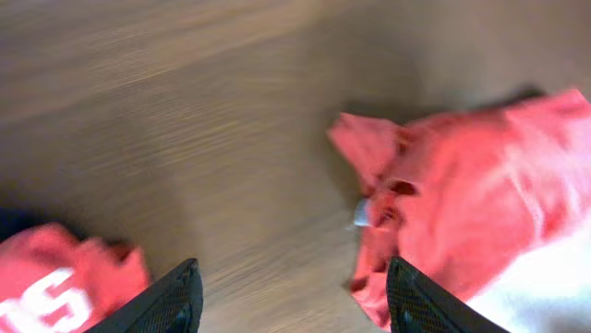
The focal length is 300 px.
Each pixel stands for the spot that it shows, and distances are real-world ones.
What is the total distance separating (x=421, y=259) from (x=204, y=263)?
0.844 feet

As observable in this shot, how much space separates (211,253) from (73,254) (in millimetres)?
136

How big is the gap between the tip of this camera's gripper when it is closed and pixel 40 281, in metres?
0.24

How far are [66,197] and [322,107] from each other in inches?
12.37

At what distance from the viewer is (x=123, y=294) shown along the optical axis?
0.28 m

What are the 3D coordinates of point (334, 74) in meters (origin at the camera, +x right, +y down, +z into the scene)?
(0.047, -0.116, 0.376)

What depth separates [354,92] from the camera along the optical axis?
37.8 centimetres

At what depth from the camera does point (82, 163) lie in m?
0.34

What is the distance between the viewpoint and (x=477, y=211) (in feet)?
1.16

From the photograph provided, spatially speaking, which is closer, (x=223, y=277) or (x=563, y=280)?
(x=223, y=277)

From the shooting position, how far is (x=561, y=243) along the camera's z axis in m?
0.41

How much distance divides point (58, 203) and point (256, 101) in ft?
0.82

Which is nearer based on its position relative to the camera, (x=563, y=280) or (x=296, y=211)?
(x=296, y=211)

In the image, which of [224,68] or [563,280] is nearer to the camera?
[224,68]

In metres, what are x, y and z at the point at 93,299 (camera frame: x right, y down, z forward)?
(-0.173, 0.112, 0.252)

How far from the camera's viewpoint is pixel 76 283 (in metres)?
0.24

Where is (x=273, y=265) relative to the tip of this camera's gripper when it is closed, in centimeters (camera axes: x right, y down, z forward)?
(-2.7, 8.5, 26.5)

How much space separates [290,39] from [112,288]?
12.97 inches

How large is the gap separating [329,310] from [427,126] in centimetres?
25.6

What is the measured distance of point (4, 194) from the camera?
0.33m

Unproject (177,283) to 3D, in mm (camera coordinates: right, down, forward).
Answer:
(-30, 30, 76)

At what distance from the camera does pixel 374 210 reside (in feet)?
1.15

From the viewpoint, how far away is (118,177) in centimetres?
34.3

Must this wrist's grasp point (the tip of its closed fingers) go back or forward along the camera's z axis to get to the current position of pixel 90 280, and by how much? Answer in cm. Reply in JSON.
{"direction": "forward", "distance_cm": 16.5}

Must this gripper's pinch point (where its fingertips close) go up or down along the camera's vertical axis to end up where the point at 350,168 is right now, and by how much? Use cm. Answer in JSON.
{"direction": "up", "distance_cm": 3.2}
